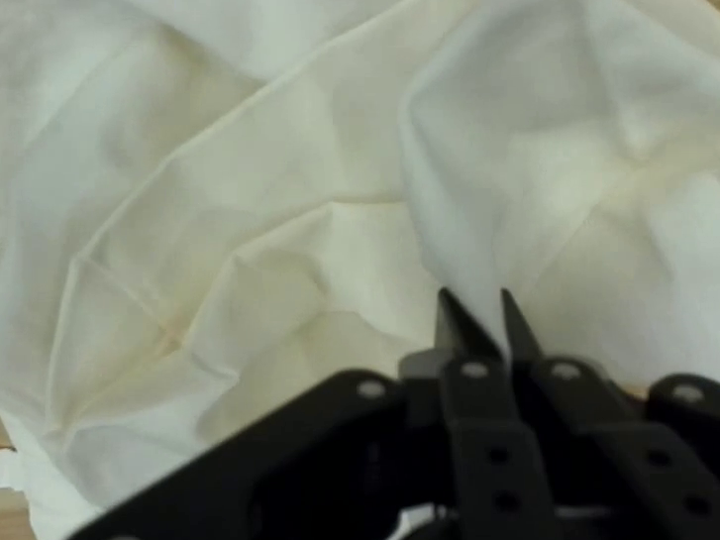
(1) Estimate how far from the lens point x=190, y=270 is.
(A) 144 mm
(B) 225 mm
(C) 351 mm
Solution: (B) 225 mm
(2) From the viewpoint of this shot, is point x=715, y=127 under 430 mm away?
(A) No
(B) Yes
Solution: (B) Yes
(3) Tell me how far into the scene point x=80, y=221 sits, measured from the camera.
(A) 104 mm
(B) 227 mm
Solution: (B) 227 mm
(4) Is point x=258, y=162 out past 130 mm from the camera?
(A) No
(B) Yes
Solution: (B) Yes
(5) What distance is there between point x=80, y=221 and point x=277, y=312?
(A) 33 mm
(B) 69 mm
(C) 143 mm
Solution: (B) 69 mm
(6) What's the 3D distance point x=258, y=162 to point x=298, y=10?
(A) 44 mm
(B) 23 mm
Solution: (A) 44 mm
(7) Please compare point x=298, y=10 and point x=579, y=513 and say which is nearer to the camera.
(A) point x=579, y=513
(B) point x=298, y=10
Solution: (A) point x=579, y=513
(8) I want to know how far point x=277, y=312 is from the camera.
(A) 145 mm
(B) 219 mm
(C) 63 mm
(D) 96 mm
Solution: (B) 219 mm
